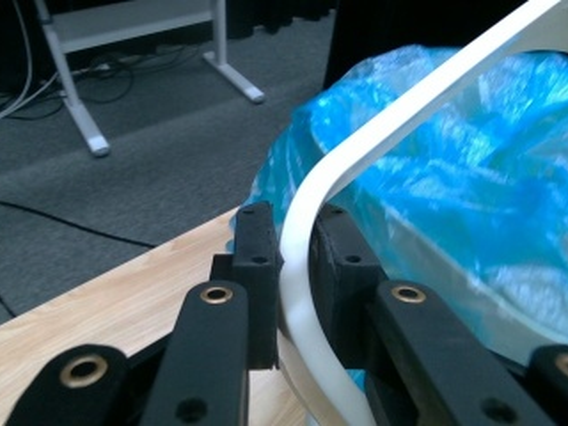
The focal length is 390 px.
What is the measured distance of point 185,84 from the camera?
1.829 metres

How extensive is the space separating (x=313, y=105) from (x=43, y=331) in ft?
1.273

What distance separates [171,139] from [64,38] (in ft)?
1.853

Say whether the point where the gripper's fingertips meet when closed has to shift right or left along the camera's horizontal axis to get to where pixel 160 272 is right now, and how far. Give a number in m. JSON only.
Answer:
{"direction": "left", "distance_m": 0.152}

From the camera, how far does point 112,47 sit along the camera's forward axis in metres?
1.854

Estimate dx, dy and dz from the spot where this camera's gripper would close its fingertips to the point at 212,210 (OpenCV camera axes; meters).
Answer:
(-0.254, -0.017, 1.223)

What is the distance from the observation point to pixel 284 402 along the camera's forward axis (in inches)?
15.30

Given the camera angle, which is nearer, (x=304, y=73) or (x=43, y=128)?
(x=43, y=128)

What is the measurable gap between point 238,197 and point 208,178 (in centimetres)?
14.9

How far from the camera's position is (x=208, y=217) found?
4.319 feet

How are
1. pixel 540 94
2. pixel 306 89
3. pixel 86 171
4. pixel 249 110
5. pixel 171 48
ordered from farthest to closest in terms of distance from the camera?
pixel 171 48 → pixel 306 89 → pixel 249 110 → pixel 86 171 → pixel 540 94

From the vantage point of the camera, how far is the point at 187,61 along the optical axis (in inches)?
77.36

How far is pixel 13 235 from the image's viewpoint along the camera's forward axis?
3.867 feet

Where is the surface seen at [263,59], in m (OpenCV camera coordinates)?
(-0.113, -0.817, 2.047)

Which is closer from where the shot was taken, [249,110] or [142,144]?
[142,144]

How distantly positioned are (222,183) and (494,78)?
1247 millimetres

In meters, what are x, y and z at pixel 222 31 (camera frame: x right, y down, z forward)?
(-0.294, -0.866, 1.812)

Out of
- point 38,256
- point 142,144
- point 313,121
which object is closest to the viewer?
point 313,121

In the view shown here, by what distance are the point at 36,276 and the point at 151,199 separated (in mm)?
436

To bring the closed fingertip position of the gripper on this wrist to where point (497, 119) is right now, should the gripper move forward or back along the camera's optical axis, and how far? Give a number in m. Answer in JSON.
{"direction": "forward", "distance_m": 0.108}

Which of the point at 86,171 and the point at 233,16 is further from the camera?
the point at 233,16

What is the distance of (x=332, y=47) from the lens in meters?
1.506

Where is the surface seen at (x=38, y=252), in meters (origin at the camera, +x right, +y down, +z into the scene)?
(-0.777, 0.126, 1.150)

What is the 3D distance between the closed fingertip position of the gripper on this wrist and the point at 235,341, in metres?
0.057

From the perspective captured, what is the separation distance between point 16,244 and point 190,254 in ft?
3.272

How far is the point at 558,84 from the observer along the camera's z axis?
0.231 meters

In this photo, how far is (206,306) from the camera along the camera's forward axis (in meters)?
0.067
